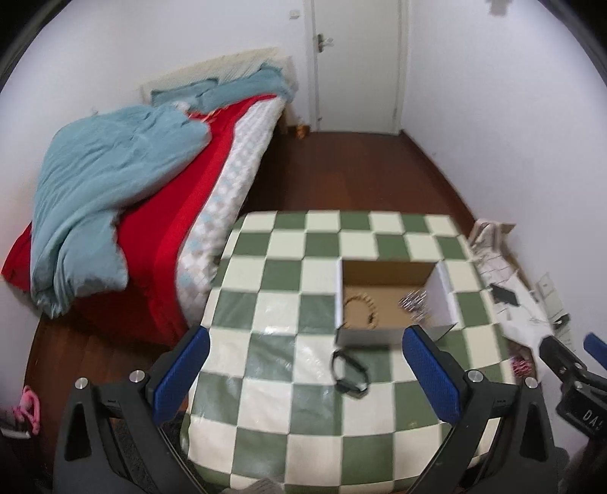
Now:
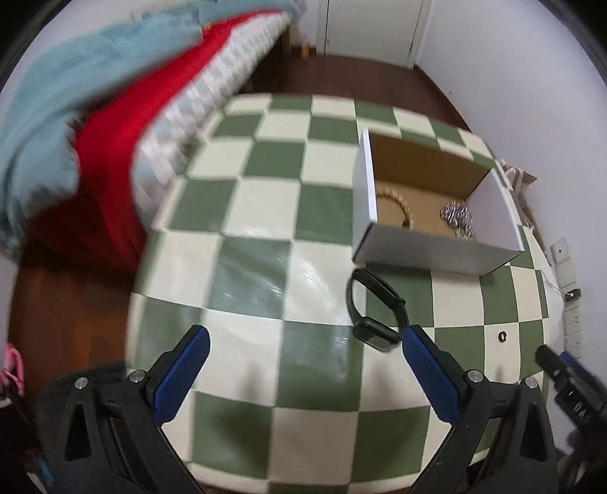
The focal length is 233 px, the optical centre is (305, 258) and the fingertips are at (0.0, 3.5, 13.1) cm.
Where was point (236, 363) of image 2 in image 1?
[264, 409]
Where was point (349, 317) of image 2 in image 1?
[333, 380]
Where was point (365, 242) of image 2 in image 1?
[339, 337]
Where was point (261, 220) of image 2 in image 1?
[276, 321]
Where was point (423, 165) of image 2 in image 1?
[383, 272]
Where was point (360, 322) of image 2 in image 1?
[336, 382]
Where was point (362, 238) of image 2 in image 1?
[337, 334]
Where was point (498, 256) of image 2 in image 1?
[439, 330]
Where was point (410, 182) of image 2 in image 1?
[377, 283]
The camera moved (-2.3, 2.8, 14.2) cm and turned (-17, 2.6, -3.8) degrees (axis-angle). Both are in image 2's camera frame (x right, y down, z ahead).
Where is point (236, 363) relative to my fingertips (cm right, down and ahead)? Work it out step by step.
In image 1: (264, 409)
Lens distortion: too large to triangulate
Depth by eye: about 18.5 cm
Right of the camera: about -6.0 cm
Down from the camera: about 9.2 cm
From the fingertips = (right, down, depth) - fingertips = (-6.0, 9.2, 18.5) - (0.0, 3.5, 13.1) = (-6.0, 5.7, 5.4) cm
Is that point where the fingertips would close? no
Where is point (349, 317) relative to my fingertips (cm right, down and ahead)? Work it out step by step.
In image 1: (333, 380)
Lens distortion: large, but it has little effect on this depth
Corrected for the turn = (333, 380) rotated by (17, -2.6, 3.8) degrees = (315, 303)
Disparity in x = 315 - 349 = -34 px
Pixels from centre = 315 - 305 = 10 px
Depth = (focal length * move right - pixels from centre * move ahead) / disparity = (233 * (-2.3) - 10 * 14.2) / (-34) = (-535.9 - 142) / (-34) = -677.9 / (-34) = 19.9 cm
Right of the camera: about 3.9 cm
Down from the camera: about 5.2 cm
From the fingertips = (right, down, depth) - fingertips = (3.9, 5.2, 19.9) - (0.0, 3.5, 13.1) = (3.9, 1.7, 6.8) cm
Is that point where the fingertips would close? no
